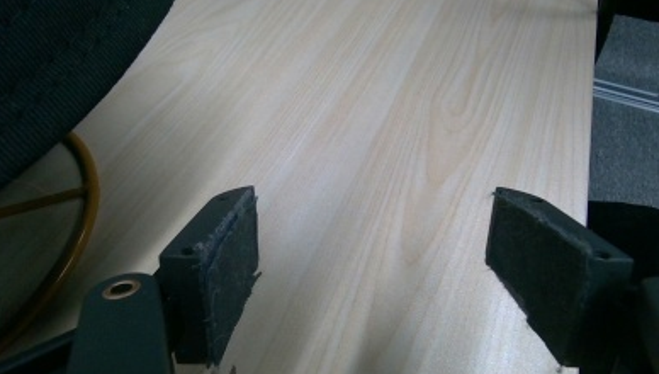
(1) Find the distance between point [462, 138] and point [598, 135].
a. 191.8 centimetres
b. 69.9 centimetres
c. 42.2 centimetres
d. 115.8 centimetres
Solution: d. 115.8 centimetres
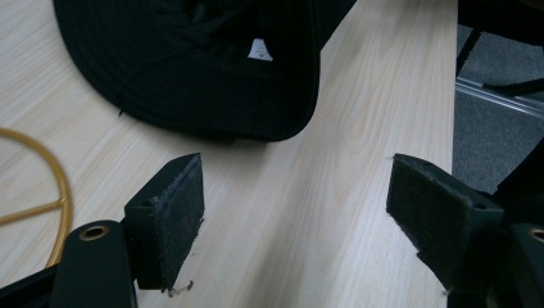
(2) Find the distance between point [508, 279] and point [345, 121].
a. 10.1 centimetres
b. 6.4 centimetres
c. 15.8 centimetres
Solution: c. 15.8 centimetres
